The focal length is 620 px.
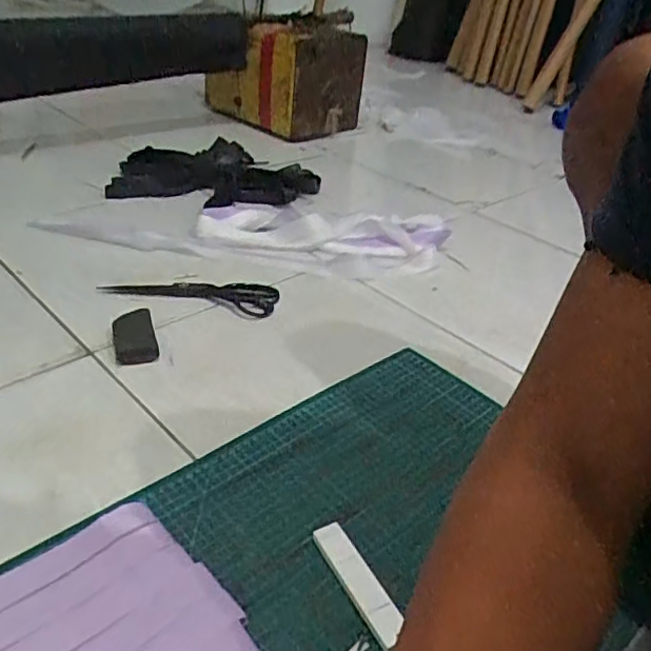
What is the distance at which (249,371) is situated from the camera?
73.2 cm

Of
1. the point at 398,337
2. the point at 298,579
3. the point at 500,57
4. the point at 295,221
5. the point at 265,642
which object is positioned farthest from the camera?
the point at 500,57

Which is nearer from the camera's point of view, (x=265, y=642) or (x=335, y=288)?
(x=265, y=642)

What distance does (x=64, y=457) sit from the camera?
1.967 ft

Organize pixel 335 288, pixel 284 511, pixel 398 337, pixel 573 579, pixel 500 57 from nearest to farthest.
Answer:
pixel 573 579 → pixel 284 511 → pixel 398 337 → pixel 335 288 → pixel 500 57

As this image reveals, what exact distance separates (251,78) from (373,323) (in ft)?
3.142

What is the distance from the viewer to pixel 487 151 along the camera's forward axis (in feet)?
5.873

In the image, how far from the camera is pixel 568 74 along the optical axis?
2014mm

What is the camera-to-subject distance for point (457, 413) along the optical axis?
699 mm

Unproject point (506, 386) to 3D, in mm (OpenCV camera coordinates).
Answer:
(216, 72, 738)

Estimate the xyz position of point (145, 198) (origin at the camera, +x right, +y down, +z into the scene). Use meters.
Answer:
(-0.326, -0.230, 1.122)

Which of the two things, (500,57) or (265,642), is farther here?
(500,57)

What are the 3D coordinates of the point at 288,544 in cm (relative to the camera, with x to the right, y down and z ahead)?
(-3.3, 19.1, 54.0)

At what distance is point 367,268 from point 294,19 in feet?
2.278

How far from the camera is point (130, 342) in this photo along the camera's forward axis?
0.745m

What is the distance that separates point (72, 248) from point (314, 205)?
0.438 m

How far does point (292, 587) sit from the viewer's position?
0.510 meters

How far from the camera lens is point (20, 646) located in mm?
435

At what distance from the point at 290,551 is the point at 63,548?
18.5cm

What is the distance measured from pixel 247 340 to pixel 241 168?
1.699 feet

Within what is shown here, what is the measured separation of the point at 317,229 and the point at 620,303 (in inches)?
31.33

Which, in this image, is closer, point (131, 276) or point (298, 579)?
point (298, 579)

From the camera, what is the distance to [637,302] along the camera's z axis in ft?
0.877
